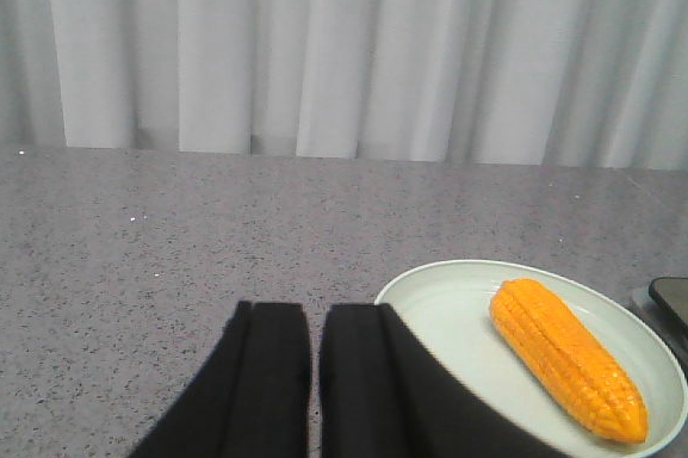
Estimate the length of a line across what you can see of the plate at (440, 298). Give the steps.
Physical size ≈ 19.8 cm
Edge pixels: (416, 267), (676, 435)
Apparent size = √((676 - 416)² + (435 - 267)²) = 310 px
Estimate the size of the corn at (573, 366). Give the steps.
Physical size ≈ 12.9 cm
Edge pixels: (501, 286), (641, 441)
Apparent size = √((641 - 501)² + (441 - 286)²) = 209 px
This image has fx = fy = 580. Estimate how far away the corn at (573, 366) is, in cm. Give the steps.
Depth = focal length · physical size / apparent size = 580 · 12.9 / 209 = 35.8 cm
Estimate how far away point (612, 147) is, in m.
0.747
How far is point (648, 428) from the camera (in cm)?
35.0
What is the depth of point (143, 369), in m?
0.384
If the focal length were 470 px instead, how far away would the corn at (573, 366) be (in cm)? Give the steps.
Depth = focal length · physical size / apparent size = 470 · 12.9 / 209 = 29.0 cm
